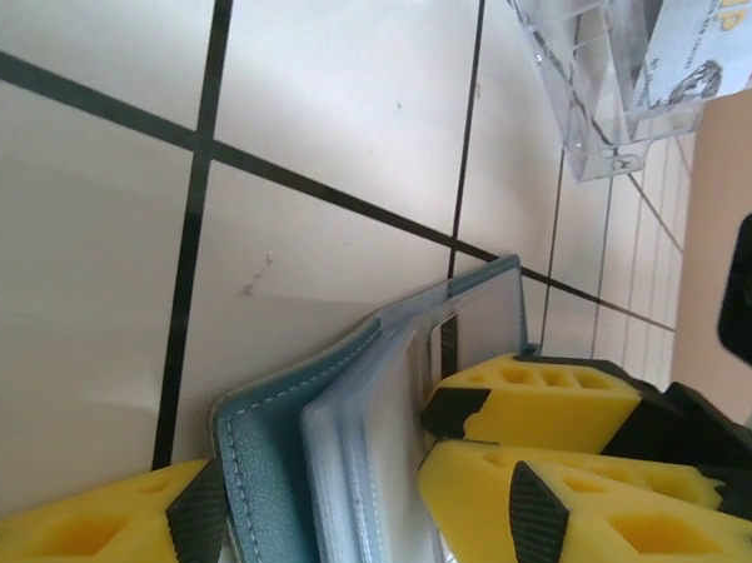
Under 10 mm from my fingertips to the dark-teal cover at 258,482? Answer yes or no.

no

